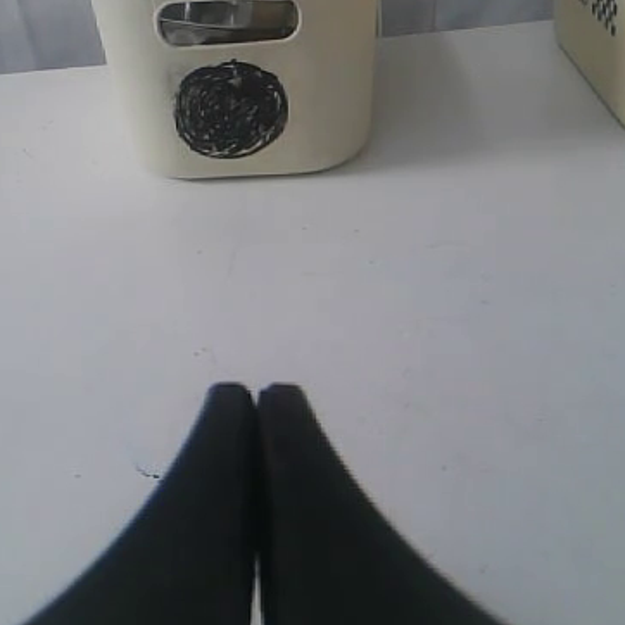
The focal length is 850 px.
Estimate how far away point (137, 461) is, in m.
0.34
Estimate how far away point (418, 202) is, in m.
0.49
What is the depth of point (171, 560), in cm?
7.4
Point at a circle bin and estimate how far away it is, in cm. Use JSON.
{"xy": [221, 102], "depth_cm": 49.2}
